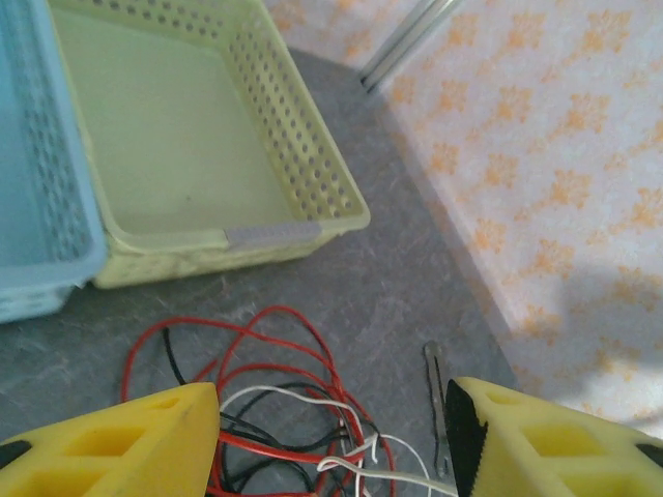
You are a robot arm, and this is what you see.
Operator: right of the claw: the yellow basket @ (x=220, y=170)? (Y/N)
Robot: N.
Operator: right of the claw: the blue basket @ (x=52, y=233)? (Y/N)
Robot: N.
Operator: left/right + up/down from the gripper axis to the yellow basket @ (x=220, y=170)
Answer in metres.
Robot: 0.105 m to the left, 0.027 m down.
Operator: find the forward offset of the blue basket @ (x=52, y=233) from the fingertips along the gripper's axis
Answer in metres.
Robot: About 0.155 m.
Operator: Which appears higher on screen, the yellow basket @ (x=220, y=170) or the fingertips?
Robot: The yellow basket @ (x=220, y=170).
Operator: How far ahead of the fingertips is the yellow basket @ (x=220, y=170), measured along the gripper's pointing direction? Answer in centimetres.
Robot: About 30.2 cm.
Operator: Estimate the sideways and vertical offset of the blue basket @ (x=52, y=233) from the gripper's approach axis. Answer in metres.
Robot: 0.171 m to the left, 0.027 m down.
